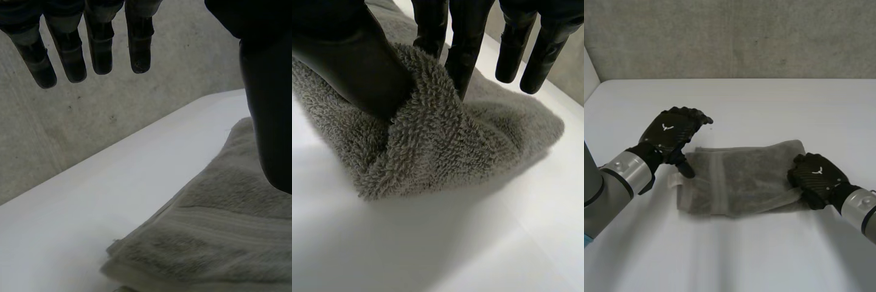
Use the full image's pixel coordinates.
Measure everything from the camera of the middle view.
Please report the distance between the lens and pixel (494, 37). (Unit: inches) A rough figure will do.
around 30 in
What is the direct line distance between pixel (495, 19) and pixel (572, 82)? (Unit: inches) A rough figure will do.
around 12 in
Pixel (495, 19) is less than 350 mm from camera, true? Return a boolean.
false
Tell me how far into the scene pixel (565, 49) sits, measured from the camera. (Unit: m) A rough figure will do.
around 0.61 m
